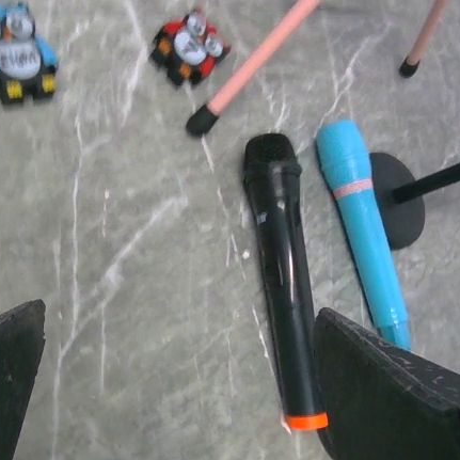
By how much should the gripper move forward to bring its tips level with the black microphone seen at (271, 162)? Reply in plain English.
Looks like 21.6 cm.

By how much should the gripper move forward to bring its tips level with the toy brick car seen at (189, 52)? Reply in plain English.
Looks like 30.1 cm.

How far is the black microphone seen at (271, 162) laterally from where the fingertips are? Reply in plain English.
Estimate: 6.5 cm to the right.

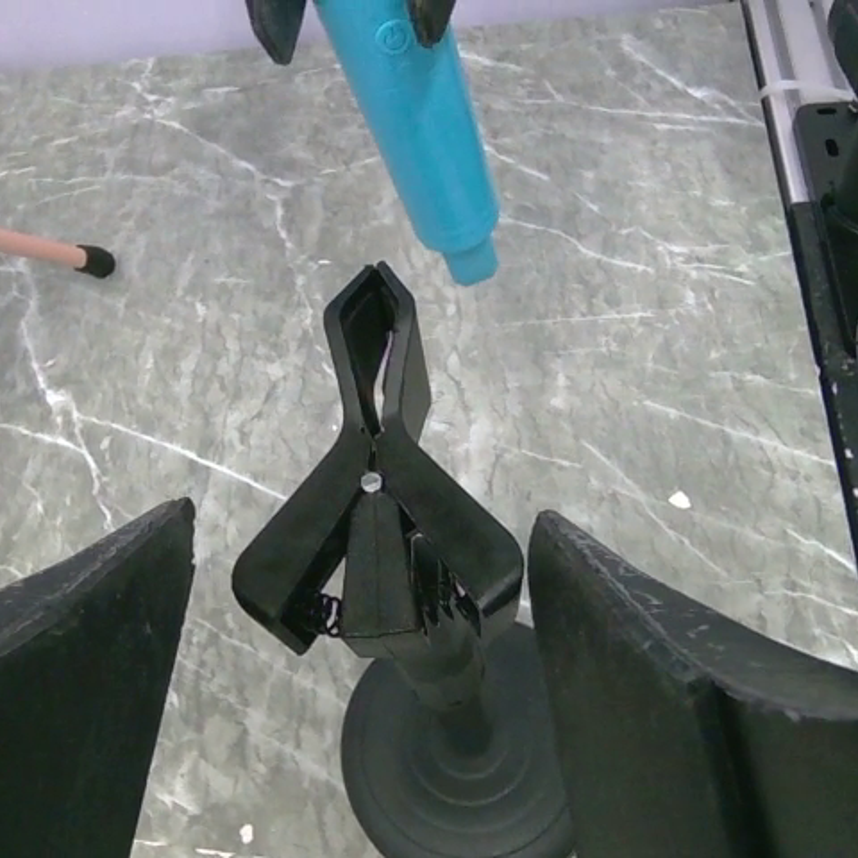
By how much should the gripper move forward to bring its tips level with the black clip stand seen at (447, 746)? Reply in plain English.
Looks like 1.8 cm.

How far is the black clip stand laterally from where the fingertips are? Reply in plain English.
Estimate: 2.9 cm to the right.

